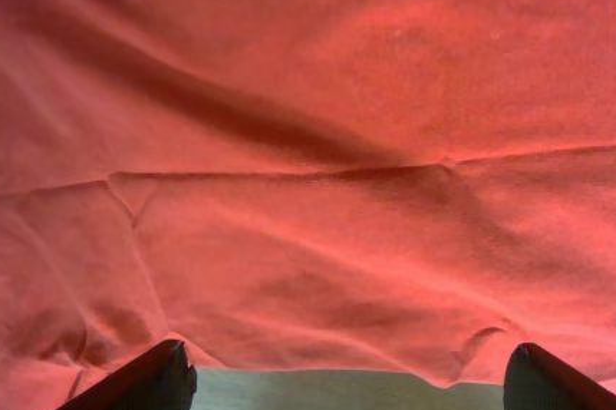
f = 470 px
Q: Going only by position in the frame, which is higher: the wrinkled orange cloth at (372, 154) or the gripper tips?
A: The wrinkled orange cloth at (372, 154).
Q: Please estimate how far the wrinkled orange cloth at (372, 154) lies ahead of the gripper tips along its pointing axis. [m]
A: Roughly 0.116m.
